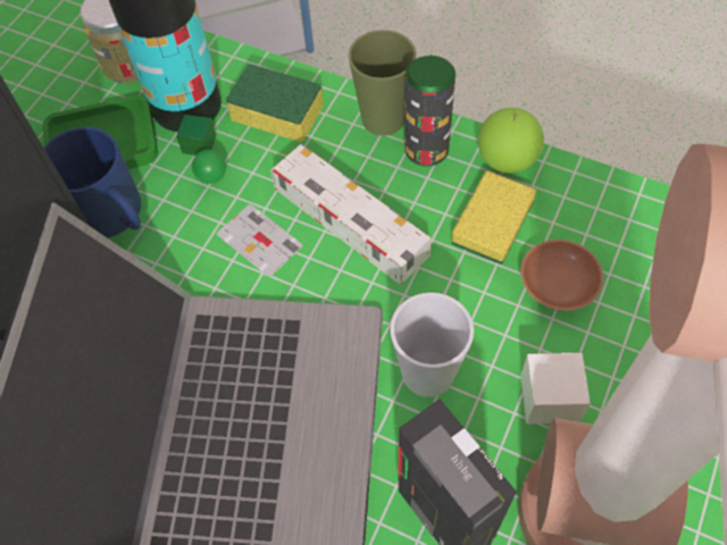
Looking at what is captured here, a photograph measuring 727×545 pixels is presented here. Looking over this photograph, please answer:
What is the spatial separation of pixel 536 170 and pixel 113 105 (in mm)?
521

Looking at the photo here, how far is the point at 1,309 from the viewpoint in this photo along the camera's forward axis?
78.9 cm

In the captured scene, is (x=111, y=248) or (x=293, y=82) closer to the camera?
(x=111, y=248)

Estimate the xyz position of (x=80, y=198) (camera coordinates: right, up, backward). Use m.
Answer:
(-0.297, 0.078, -0.870)

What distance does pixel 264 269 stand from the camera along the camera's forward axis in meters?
0.91

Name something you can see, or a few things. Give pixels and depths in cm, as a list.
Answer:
- laptop (178,408): 82.1 cm
- cube (195,134): 96.8 cm
- sponge (493,217): 90.7 cm
- ball (209,166): 94.1 cm

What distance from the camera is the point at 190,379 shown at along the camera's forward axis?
2.747ft

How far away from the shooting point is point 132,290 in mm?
811

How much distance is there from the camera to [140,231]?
0.94m

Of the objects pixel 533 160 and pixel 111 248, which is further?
pixel 533 160

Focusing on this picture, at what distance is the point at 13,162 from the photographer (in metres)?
0.70

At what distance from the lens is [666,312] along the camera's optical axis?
0.37 metres

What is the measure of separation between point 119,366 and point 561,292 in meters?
0.46

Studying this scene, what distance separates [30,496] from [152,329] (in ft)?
0.68

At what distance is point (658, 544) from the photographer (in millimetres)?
644

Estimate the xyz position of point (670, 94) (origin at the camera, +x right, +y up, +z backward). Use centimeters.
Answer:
(74.0, 42.8, -199.5)

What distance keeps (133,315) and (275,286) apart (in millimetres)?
162

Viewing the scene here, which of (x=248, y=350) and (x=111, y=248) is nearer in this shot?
(x=111, y=248)
